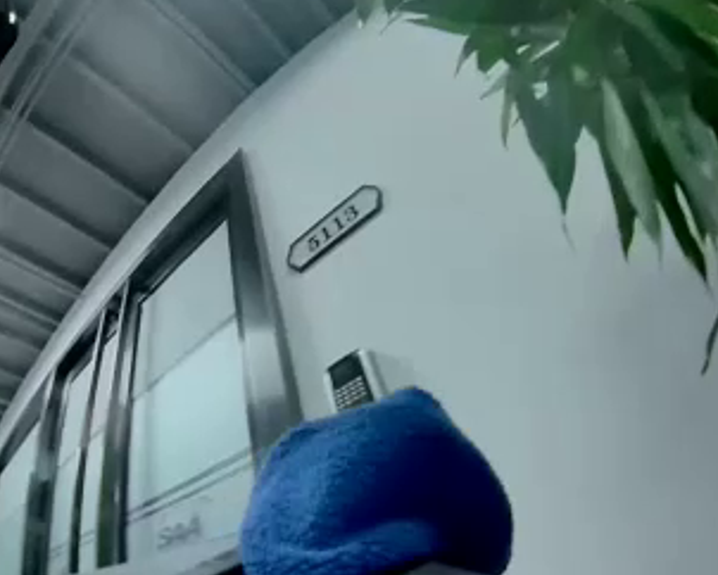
Prompt: So how much further back is the point at (x=165, y=160) than the point at (x=288, y=129), then, in metres?
Response: about 0.69 m

Prompt: Tell me the distance from the viewpoint to the point at (x=24, y=307). I need it in metres.
Response: about 2.12 m

Prompt: What distance separates the point at (x=555, y=485) from the camera, in metres?
Response: about 0.36 m

Prompt: From the camera, how far is the point at (x=172, y=302), in metres?
Response: about 1.27 m

Prompt: Determine whether the point at (x=395, y=46) is positioned at a distance of less than 0.7 m from the camera. (yes/no)
Response: no

